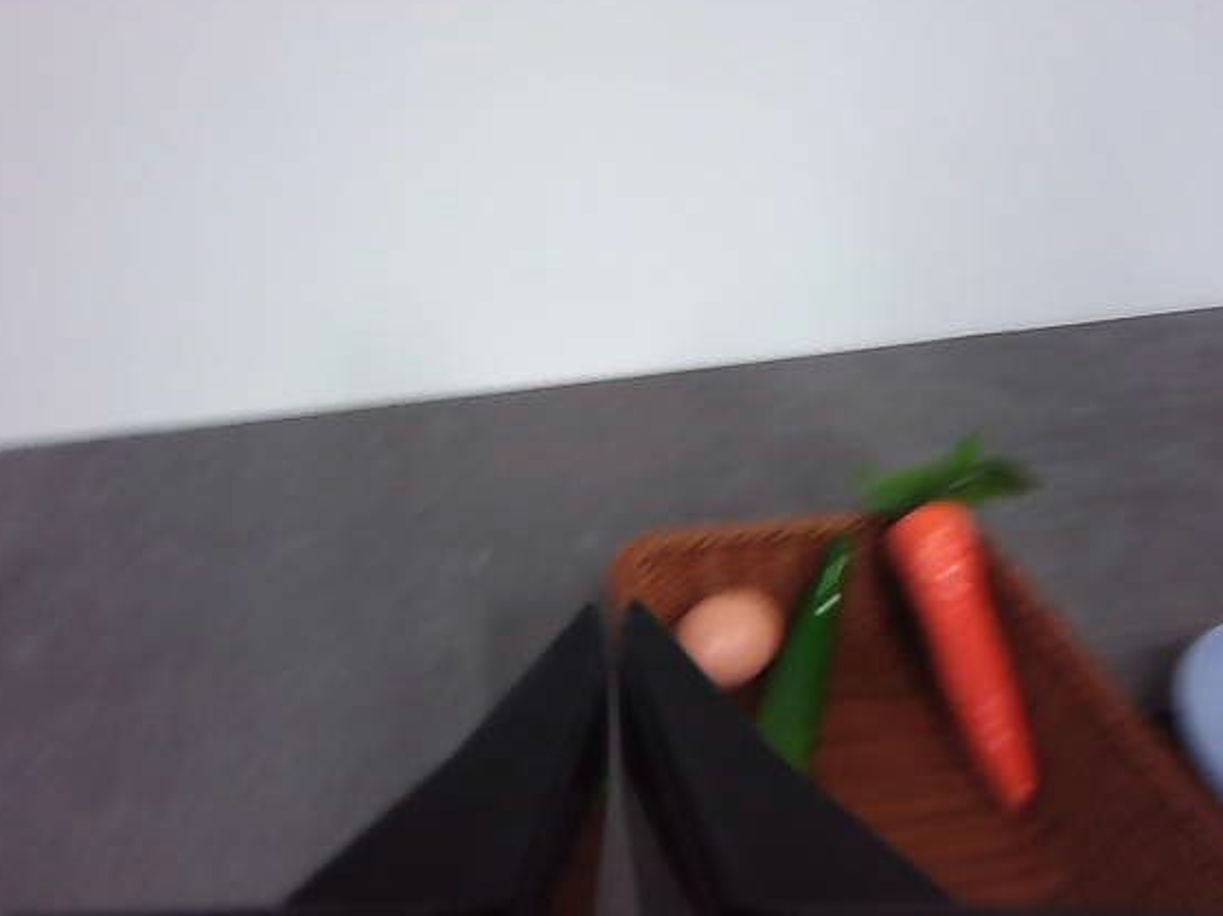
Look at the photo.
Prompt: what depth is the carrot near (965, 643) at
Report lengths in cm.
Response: Close to 46.3 cm.

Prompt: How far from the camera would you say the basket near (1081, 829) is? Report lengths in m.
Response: Looks like 0.406 m.

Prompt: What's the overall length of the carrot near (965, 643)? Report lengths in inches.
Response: I'd say 5.4 in.

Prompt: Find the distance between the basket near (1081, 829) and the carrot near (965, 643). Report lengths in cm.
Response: About 8.8 cm.

